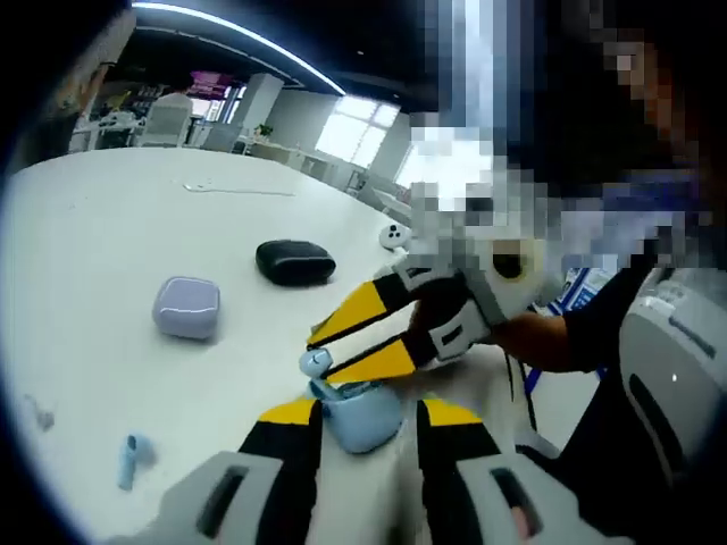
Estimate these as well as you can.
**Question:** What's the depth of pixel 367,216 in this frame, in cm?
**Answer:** 73.3 centimetres

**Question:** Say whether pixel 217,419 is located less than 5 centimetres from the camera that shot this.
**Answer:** no

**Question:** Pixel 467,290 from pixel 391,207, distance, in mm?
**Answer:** 2186 millimetres

